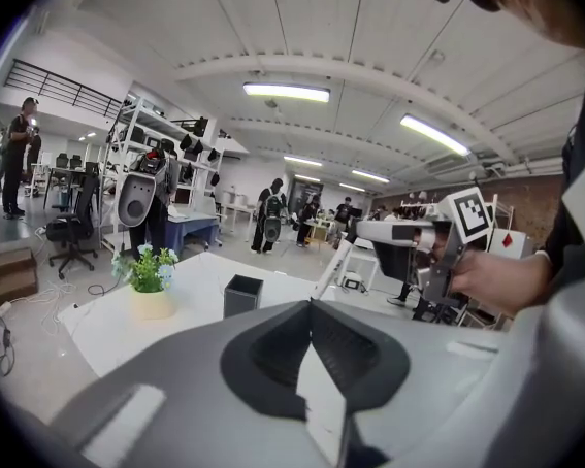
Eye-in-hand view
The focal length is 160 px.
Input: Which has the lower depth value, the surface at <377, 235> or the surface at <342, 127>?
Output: The surface at <377, 235>
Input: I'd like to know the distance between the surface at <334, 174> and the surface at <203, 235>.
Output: Roughly 12.3 feet
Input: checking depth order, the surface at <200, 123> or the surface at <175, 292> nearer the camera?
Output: The surface at <175, 292>
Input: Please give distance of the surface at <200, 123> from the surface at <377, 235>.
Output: Roughly 26.1 feet
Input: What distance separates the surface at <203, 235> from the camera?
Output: Roughly 7.2 feet
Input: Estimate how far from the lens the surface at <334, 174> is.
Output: Roughly 14.0 feet
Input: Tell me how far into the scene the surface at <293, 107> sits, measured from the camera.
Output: Roughly 7.9 feet
